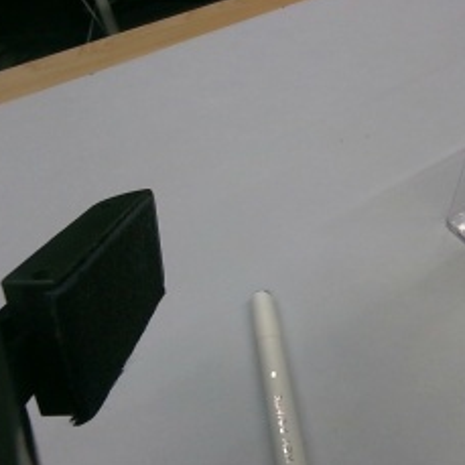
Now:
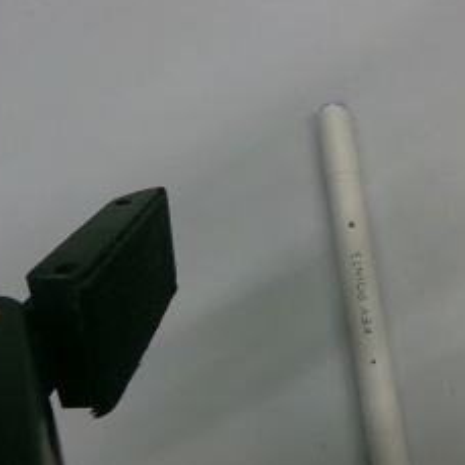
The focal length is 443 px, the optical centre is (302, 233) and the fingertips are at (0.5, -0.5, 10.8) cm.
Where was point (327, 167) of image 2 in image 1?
[257, 333]
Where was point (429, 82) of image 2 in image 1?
[330, 275]
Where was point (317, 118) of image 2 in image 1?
[251, 301]
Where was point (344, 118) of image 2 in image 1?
[269, 300]
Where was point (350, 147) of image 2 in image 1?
[273, 319]
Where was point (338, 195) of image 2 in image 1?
[264, 353]
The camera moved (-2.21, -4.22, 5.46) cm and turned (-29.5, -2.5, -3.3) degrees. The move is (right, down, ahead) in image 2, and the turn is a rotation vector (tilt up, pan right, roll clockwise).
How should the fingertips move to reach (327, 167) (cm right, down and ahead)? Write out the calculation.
Same point in image 1: (257, 333)
Lens distortion: small
Without the rotation = (257, 333) rotated by (29.5, 2.5, 3.3) degrees = (277, 97)
Disparity in y = 97 - 167 = -70 px
Pixels from centre = 97 - 233 = -136 px
Depth = (focal length * move down - pixels from centre * move ahead) / disparity = (443 * (-4.22) - (-136) * 5.46) / (-70) = (-1869.46 - (-742.56)) / (-70) = -1126.9 / (-70) = 16.1 cm
Right of the camera = (x - centre x) * depth / focal length = (327 - 302) * 16.1 / 443 = 0.9 cm
Down from the camera = (y - centre y) * depth / focal length = (167 - 233) * 16.1 / 443 = -2.4 cm
From the fingertips = (right, down, depth) - fingertips = (0.9, -2.4, 16.1) - (0.5, -0.5, 10.8) = (0.4, -1.9, 5.3) cm
Between the fingers? no
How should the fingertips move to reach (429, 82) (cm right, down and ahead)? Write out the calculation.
Same point in image 1: (330, 275)
Lens distortion: small
Without the rotation = (330, 275) rotated by (29.5, 2.5, 3.3) degrees = (358, 37)
Disparity in x = 358 - 429 = -71 px
Pixels from centre = 358 - 302 = 56 px
Depth = (focal length * move right - pixels from centre * move ahead) / disparity = (443 * (-2.21) - 56 * 5.46) / (-71) = (-979.03 - 305.76) / (-71) = -1284.79 / (-71) = 18.1 cm
Right of the camera = (x - centre x) * depth / focal length = (429 - 302) * 18.1 / 443 = 5.2 cm
Down from the camera = (y - centre y) * depth / focal length = (82 - 233) * 18.1 / 443 = -6.2 cm
From the fingertips = (right, down, depth) - fingertips = (5.2, -6.2, 18.1) - (0.5, -0.5, 10.8) = (4.7, -5.7, 7.3) cm
Between the fingers? no
